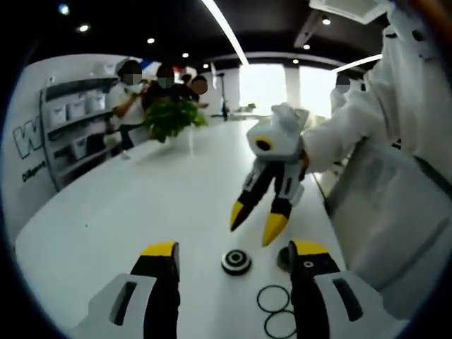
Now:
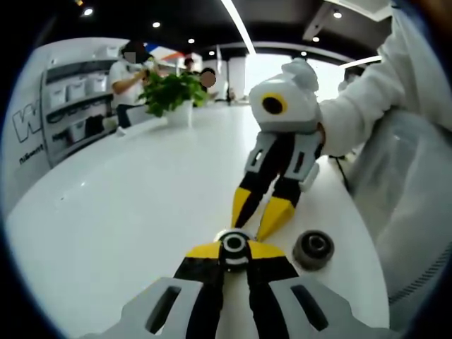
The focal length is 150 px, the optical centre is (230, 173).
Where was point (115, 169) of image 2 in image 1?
[132, 197]
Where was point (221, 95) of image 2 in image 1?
[217, 110]
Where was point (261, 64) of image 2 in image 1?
[254, 74]
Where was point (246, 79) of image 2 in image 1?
[241, 90]
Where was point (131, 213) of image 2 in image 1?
[160, 238]
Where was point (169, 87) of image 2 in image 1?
[170, 115]
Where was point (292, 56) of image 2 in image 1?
[284, 64]
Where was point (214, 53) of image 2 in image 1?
[208, 66]
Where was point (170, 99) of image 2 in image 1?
[172, 126]
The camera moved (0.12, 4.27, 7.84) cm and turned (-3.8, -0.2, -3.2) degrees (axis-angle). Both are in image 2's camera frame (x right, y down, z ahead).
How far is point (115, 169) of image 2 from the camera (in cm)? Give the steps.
Match in image 1: (132, 197)
Lens distortion: too large to triangulate
Estimated depth ≈ 30.4 cm
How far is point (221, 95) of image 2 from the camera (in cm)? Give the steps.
Match in image 1: (217, 110)
Lens distortion: too large to triangulate
Estimated depth ≈ 189.7 cm
